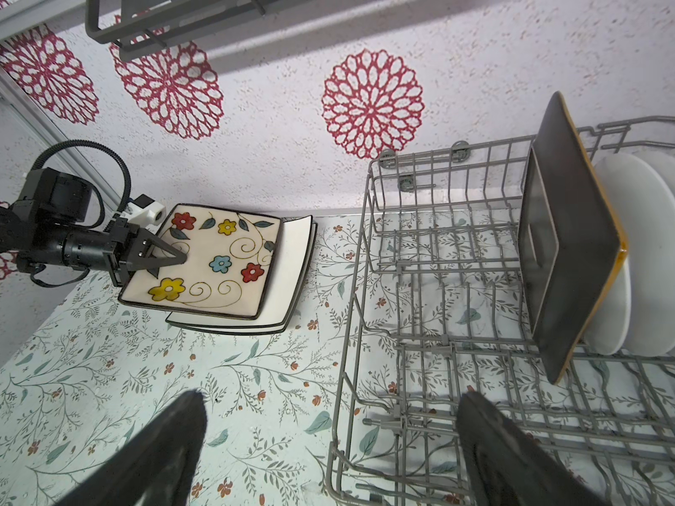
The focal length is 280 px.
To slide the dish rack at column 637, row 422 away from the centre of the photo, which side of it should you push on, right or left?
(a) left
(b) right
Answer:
a
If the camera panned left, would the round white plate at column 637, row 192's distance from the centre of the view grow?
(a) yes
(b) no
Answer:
a
